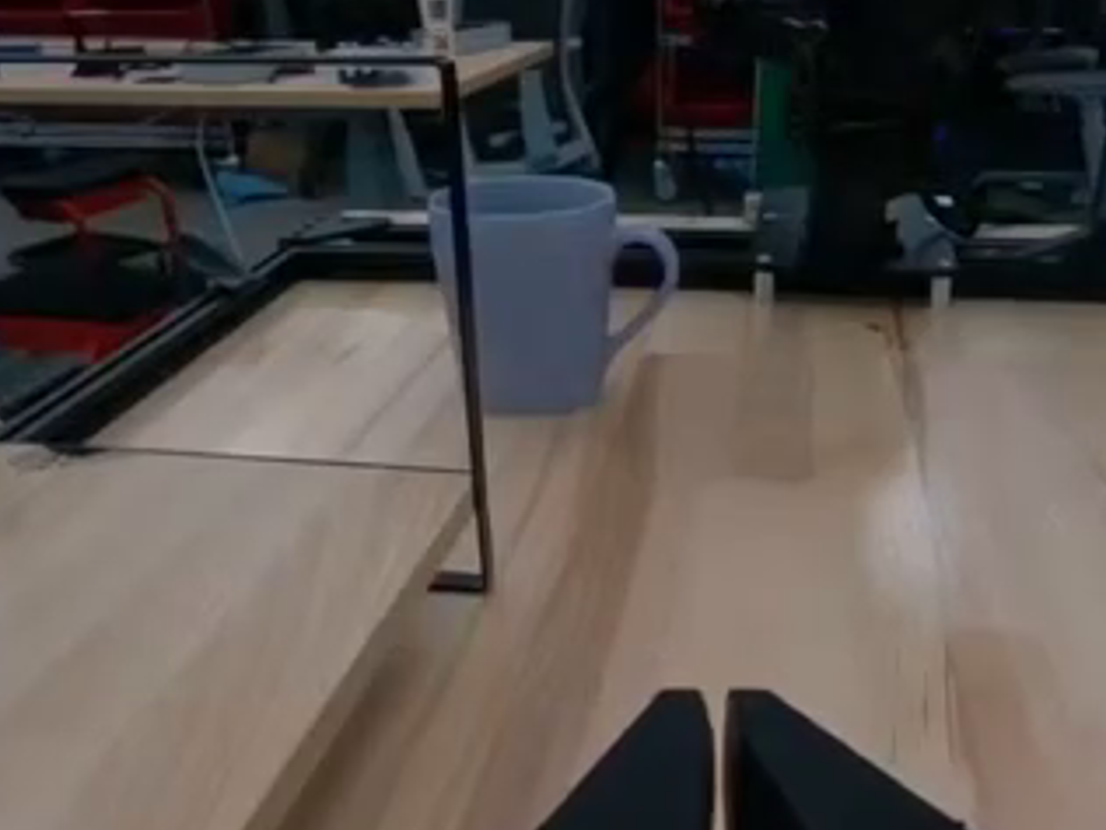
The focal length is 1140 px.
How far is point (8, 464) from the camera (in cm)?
40.7
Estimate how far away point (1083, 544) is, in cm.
44.1
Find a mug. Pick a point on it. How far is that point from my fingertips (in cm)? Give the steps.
Where the fingertips would meet: at (736, 755), depth ≈ 11.0 cm
Mug: at (540, 278), depth ≈ 51.0 cm
Ahead = object depth - fingertip depth = 51.0 - 11.0 = 40.0 cm
Right of the fingertips ≈ -5.1 cm
Down from the fingertips ≈ -14.4 cm
Total distance = sqrt(ahead^2 + right^2 + down^2) = sqrt(40.0^2 + (-5.1)^2 + (-14.4)^2) = 42.8 cm
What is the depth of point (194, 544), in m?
0.35
